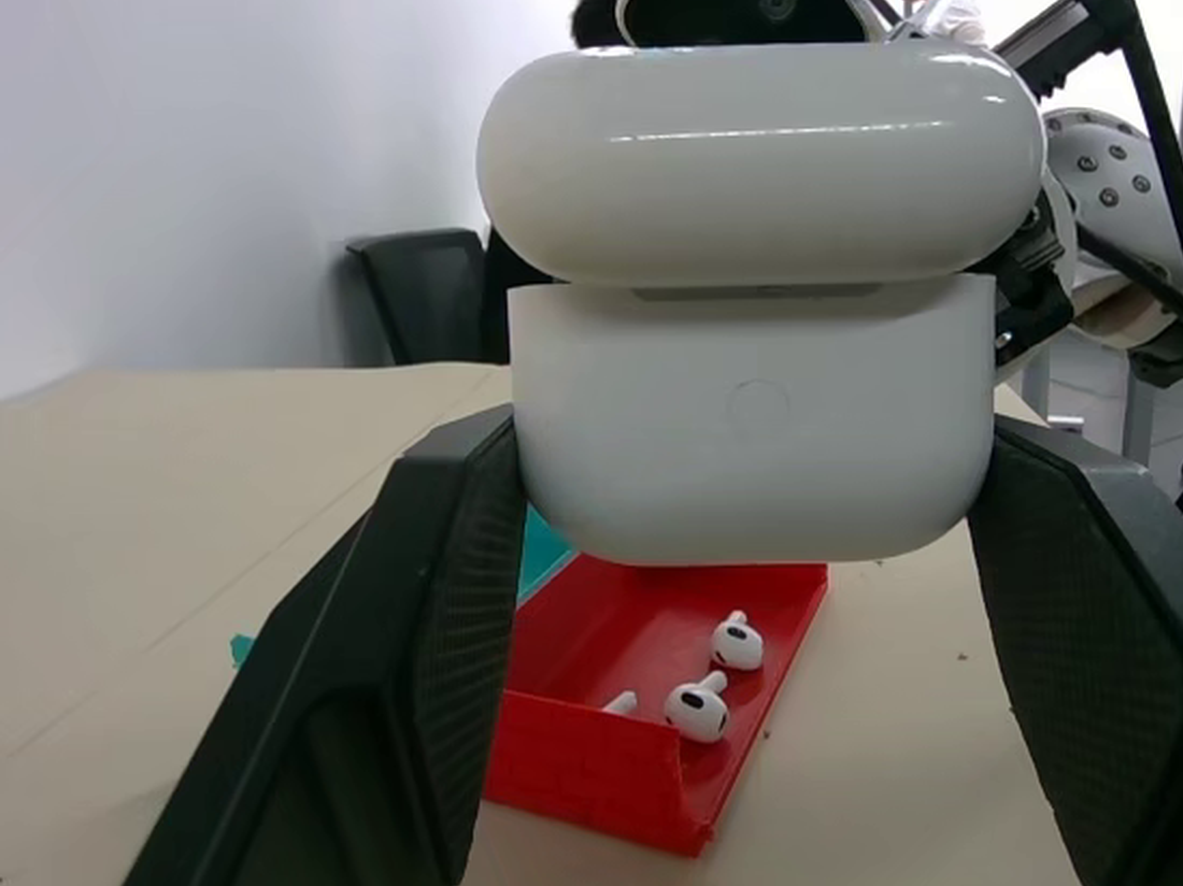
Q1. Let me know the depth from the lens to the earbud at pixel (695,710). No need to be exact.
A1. approximately 27cm

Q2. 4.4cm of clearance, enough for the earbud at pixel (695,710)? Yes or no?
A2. yes

